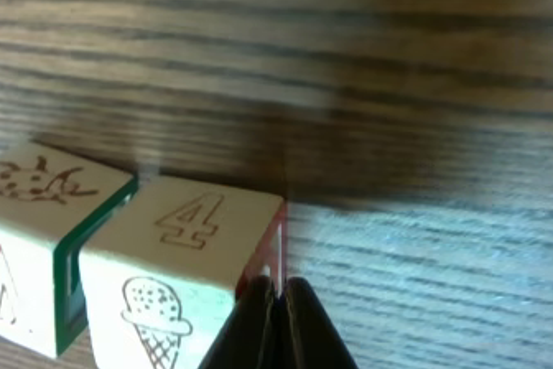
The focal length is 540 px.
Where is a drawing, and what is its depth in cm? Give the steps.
Pixel: (152, 315)
Edges: (133, 278), (177, 354)
Apparent span = √((177 - 133)² + (354 - 278)²) = 88 px
Actual span ≈ 1.6 cm
Depth = focal length · actual span / apparent span = 540 · 1.6 / 88 = 9.8 cm
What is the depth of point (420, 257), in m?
0.108
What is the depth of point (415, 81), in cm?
9.5
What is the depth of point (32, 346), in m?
0.105
